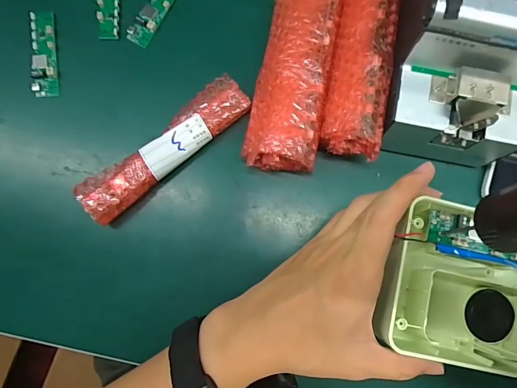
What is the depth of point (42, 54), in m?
0.362
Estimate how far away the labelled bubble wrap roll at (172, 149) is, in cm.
36.1
